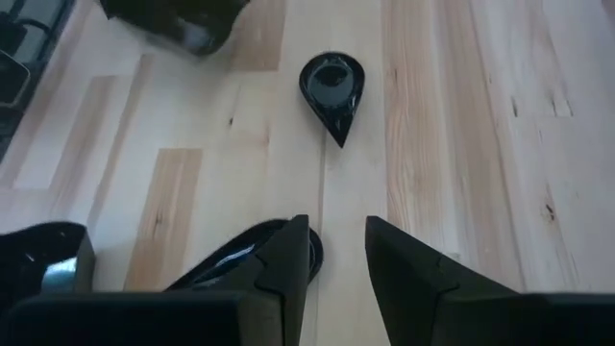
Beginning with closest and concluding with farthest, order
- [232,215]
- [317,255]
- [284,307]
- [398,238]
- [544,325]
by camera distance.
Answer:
1. [544,325]
2. [284,307]
3. [398,238]
4. [317,255]
5. [232,215]

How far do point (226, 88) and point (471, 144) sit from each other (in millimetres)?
198

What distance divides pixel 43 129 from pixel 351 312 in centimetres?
29.9

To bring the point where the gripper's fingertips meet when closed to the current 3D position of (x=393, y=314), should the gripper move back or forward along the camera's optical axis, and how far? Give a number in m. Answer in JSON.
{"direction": "back", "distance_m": 0.027}

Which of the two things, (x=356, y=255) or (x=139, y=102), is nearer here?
(x=356, y=255)

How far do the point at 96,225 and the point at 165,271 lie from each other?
7.0 centimetres

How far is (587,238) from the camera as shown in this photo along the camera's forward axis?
0.620ft

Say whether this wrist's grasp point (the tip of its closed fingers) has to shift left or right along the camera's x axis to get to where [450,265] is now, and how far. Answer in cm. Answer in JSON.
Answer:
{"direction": "right", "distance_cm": 2.2}

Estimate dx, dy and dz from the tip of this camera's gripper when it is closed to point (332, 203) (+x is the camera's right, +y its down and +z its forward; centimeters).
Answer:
(0.8, 0.1, 10.8)

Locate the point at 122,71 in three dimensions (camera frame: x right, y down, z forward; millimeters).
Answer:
(-170, -96, 289)

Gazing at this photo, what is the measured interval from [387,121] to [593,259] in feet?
0.49

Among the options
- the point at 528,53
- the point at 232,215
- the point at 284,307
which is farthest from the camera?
the point at 528,53

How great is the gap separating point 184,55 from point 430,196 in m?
0.24

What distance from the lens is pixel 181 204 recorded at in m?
0.23

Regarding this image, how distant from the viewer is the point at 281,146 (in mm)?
239

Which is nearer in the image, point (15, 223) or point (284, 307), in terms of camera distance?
point (284, 307)

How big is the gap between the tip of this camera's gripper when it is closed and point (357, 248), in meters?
0.10

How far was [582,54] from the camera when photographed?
23.8cm

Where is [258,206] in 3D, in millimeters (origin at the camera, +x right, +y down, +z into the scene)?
(-34, 22, 222)

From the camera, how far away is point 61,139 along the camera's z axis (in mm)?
266

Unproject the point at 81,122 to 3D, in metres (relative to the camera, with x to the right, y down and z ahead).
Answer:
(-0.196, -0.046, 0.271)

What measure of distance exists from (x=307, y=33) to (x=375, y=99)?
9.3cm

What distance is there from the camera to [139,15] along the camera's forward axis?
0.837 feet

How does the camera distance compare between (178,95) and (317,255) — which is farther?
(178,95)

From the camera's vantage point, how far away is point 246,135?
246 millimetres

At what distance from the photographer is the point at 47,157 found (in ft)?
0.85

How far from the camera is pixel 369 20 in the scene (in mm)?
277
